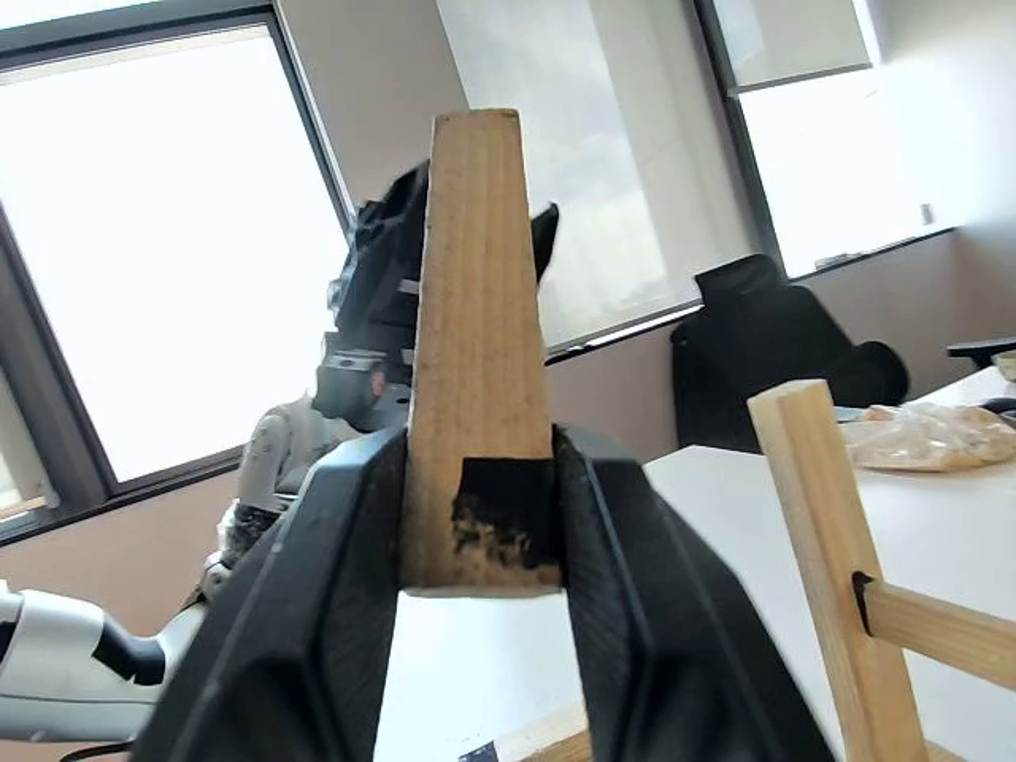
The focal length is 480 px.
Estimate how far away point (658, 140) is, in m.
1.775
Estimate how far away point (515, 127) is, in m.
0.144
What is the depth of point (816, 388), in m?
0.246
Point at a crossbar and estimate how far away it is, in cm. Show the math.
Location: (478, 318)
Edge pixels: (415, 358), (543, 350)
Apparent size = √((543 - 415)² + (358 - 350)²) = 128 px
Physical size ≈ 2.8 cm
Distance from the camera = focal length × physical size / apparent size = 480 × 2.8 / 128 = 10.5 cm
